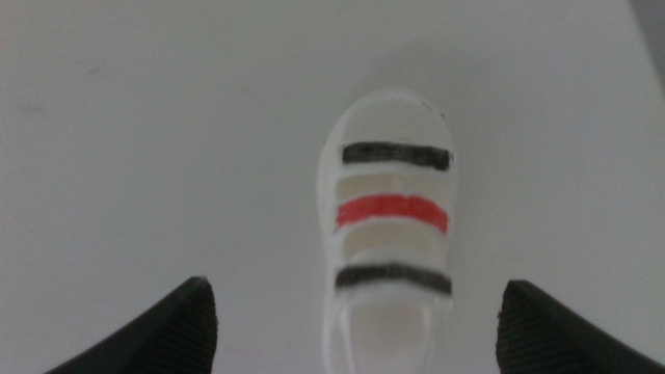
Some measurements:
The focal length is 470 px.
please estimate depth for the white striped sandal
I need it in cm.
It's 16.6 cm away.
